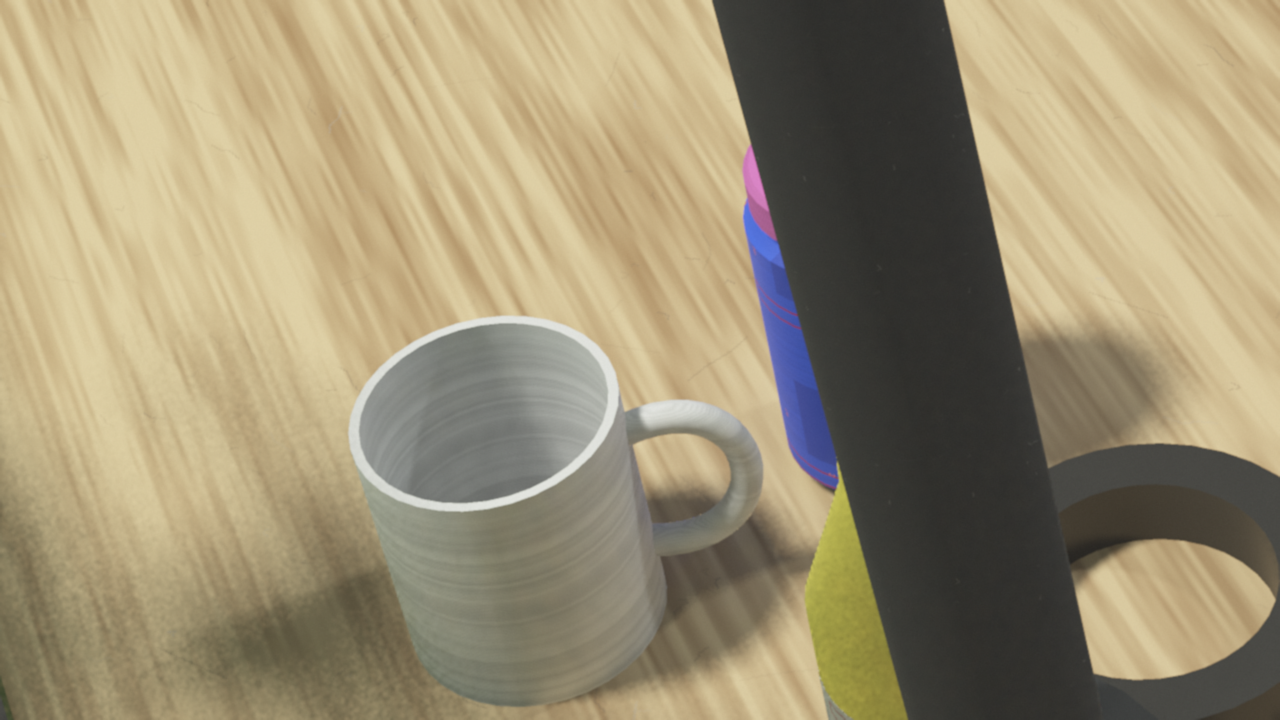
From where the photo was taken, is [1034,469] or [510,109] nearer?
[1034,469]

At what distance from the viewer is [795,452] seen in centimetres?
111.4

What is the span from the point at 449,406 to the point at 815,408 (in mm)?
111

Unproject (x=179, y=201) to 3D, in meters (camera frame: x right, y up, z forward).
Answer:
(-0.164, 0.056, 1.273)

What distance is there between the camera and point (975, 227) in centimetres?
66.4

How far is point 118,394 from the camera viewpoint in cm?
120.4

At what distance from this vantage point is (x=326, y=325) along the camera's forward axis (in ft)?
3.974

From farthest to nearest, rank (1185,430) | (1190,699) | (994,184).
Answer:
(994,184)
(1185,430)
(1190,699)

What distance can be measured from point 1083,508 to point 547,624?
16.3 centimetres

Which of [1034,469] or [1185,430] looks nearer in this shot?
[1034,469]

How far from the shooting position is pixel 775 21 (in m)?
0.624

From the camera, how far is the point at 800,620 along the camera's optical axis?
1.078 metres

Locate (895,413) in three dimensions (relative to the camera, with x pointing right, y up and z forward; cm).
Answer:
(4.9, -1.0, 68.2)

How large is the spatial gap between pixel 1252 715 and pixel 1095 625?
70 mm

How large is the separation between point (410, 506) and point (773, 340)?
0.131 meters

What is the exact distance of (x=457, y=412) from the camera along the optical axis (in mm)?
1090

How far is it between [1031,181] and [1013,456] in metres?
0.516

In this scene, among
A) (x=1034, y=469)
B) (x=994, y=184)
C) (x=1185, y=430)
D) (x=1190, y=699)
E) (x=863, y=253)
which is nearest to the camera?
(x=863, y=253)

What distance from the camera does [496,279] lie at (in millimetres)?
1214

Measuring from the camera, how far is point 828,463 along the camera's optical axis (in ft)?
3.607

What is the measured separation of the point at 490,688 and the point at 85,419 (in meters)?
0.206

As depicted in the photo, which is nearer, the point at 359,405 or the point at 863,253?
the point at 863,253

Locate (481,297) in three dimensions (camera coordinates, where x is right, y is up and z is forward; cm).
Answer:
(-5.4, 2.1, 120.8)
